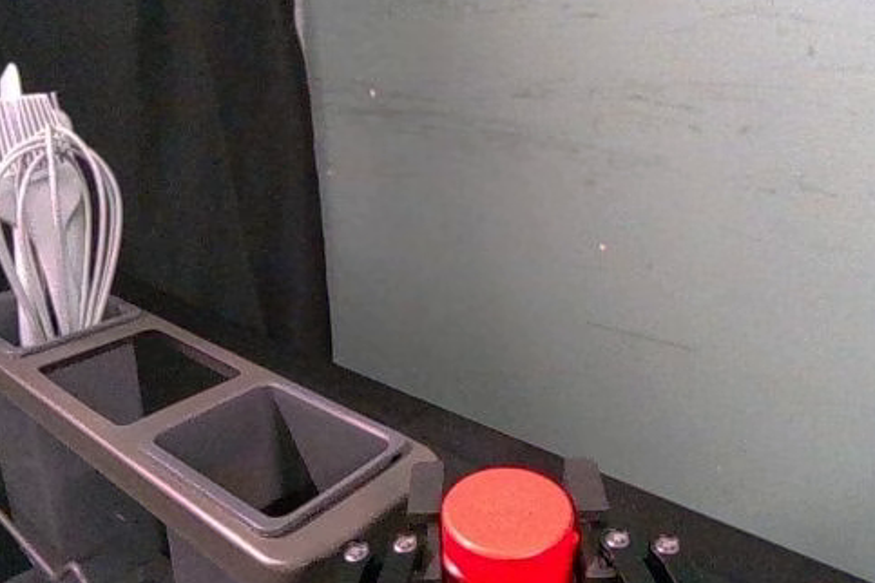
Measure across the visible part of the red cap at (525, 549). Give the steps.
Real span ≈ 2.4 cm
Edge pixels: (442, 549), (575, 549)
Span in the image = 575 - 442 = 133 px
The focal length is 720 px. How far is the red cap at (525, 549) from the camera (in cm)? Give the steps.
Depth = focal length × real span / span in the image = 720 × 2.4 / 133 = 13.0 cm
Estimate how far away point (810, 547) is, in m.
0.709
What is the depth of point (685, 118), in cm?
68.0
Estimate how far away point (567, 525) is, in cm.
13.0
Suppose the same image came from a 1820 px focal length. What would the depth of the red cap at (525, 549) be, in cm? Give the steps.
Depth = focal length × real span / span in the image = 1820 × 2.4 / 133 = 32.8 cm
